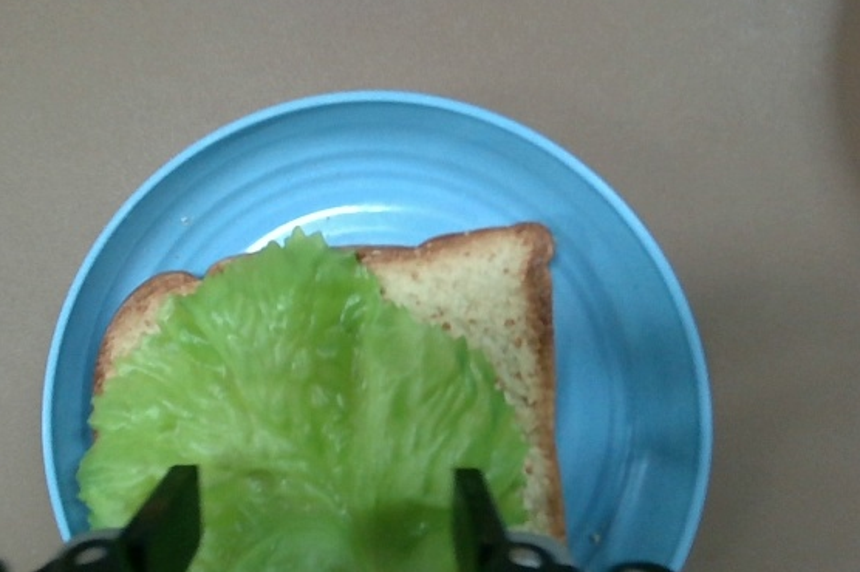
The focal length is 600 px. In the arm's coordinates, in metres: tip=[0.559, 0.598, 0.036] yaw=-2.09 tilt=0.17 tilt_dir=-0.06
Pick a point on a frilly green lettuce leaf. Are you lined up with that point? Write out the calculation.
Frilly green lettuce leaf: at (305, 399)
Where the gripper would land: (332, 491)
Gap right in the picture ≈ -0.008 m
Gap up in the picture ≈ 0.026 m
Picture right, in the arm's axes = (cos(yaw), sin(yaw)) = (cos(-2.09), sin(-2.09)) = (-0.496, -0.868)
Picture up, in the arm's axes = (-sin(yaw), cos(yaw)) = (0.868, -0.496)
Move = gap right × picture right + gap up × picture up = -0.008 × (-0.496, -0.868) + 0.026 × (0.868, -0.496) = (0.027, -0.006) m
Target = tip + move = (0.559, 0.598) + (0.027, -0.006) = (0.586, 0.592) m
Length of the move = √(0.027² + (-0.006)²) = 0.028 m
Lined up (within 0.02 m)? 0.028 ≥ 0.02, so no
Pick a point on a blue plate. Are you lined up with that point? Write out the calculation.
Blue plate: at (382, 152)
Where the gripper would land: (332, 491)
Gap right in the picture ≈ 0.014 m
Gap up in the picture ≈ 0.101 m
Picture right, in the arm's axes = (cos(yaw), sin(yaw)) = (cos(-2.09), sin(-2.09)) = (-0.496, -0.868)
Picture up, in the arm's axes = (-sin(yaw), cos(yaw)) = (0.868, -0.496)
Move = gap right × picture right + gap up × picture up = 0.014 × (-0.496, -0.868) + 0.101 × (0.868, -0.496) = (0.081, -0.062) m
Target = tip + move = (0.559, 0.598) + (0.081, -0.062) = (0.640, 0.536) m
Length of the move = √(0.081² + (-0.062)²) = 0.102 m
Lined up (within 0.02 m)? 0.102 ≥ 0.02, so no
